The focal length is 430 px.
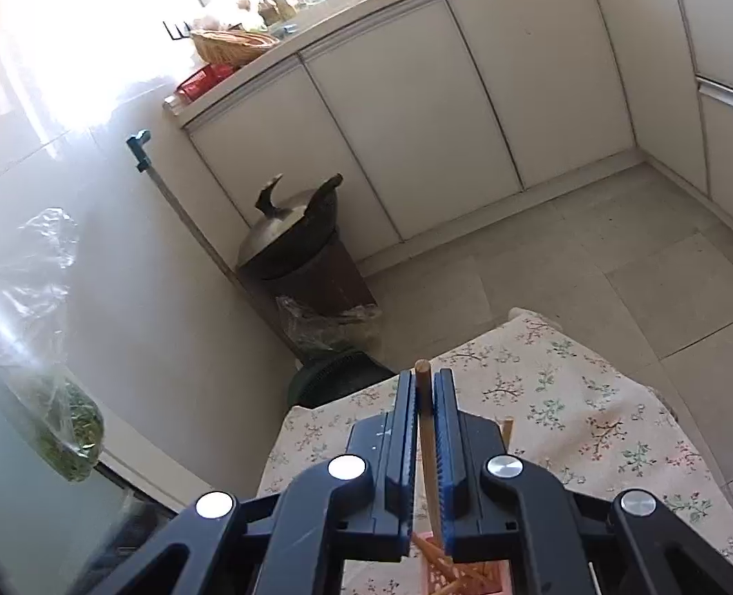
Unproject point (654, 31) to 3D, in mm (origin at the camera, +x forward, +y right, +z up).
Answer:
(648, 622, 601)

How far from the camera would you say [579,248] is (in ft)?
3.367

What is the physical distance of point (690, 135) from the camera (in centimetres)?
72.9

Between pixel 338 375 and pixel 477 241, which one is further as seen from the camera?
pixel 477 241

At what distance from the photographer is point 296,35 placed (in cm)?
92.8

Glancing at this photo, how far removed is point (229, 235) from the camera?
1.184 m

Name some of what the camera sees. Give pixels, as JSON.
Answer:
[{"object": "chopstick", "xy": [425, 425]}]

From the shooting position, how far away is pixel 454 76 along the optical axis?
39.03 inches

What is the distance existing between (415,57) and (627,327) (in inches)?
32.81

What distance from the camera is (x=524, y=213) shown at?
49.42 inches

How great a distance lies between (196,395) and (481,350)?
0.583 meters

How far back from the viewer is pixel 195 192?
1.086 metres

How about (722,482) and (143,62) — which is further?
(143,62)

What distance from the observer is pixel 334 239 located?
1.098 metres

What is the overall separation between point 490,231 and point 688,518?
109.5 cm

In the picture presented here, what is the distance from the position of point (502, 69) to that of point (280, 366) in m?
1.007

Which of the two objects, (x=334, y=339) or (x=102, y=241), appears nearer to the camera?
(x=102, y=241)

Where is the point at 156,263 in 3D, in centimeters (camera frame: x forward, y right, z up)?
(85.5, -46.5, 7.0)
